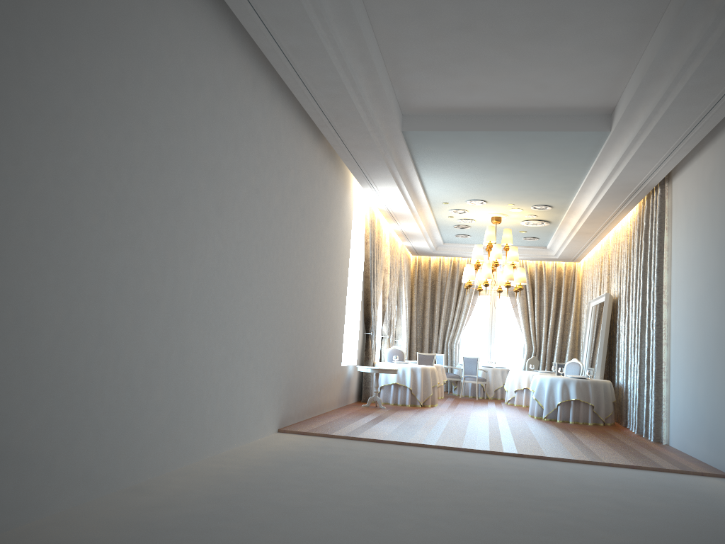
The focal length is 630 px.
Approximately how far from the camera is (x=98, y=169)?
421 centimetres

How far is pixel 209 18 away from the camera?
5.72m

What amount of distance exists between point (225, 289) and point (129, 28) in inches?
105

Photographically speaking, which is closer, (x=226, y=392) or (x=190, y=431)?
(x=190, y=431)

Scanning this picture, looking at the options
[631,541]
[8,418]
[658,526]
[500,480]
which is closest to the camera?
[8,418]

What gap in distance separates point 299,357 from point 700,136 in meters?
6.01

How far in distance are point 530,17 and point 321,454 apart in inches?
198

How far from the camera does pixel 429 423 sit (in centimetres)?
1003

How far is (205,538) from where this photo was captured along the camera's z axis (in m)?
3.68

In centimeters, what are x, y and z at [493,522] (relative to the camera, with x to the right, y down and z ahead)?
(94, 179, 450)

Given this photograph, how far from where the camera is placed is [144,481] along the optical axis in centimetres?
497

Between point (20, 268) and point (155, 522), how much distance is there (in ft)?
5.74

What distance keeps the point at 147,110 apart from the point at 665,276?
27.4ft

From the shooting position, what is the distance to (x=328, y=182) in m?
10.1

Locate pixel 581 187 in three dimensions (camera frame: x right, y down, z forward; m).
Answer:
(3.94, -1.52, 11.30)

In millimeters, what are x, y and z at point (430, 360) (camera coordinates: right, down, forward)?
(1636, 2111, 15038)

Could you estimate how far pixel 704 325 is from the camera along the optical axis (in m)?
8.19

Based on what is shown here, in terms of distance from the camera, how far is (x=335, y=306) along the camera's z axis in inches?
429

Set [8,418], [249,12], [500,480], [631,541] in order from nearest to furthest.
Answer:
[8,418]
[631,541]
[249,12]
[500,480]

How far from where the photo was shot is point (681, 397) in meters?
9.01

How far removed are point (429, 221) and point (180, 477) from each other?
428 inches

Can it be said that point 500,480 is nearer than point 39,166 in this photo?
No

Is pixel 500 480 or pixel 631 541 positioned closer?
pixel 631 541
